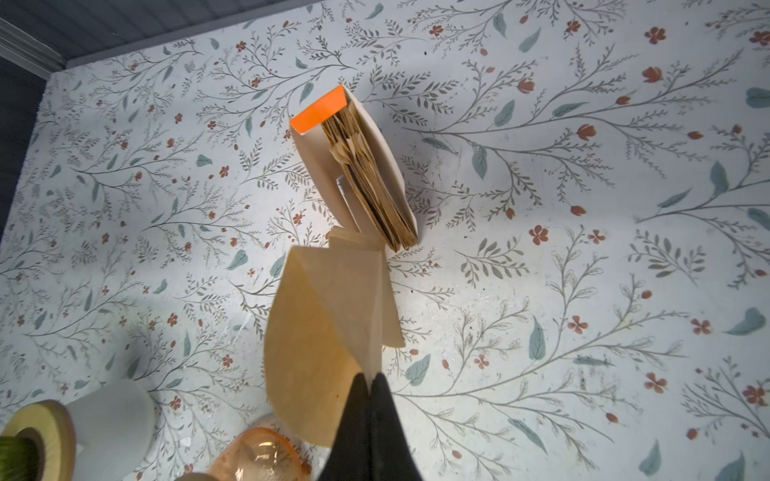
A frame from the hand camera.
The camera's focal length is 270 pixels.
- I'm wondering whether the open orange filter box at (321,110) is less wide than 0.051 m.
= No.
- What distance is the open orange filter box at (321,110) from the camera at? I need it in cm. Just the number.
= 21.7
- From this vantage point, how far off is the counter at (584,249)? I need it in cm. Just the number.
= 24.5
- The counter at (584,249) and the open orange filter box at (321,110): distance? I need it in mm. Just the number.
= 258
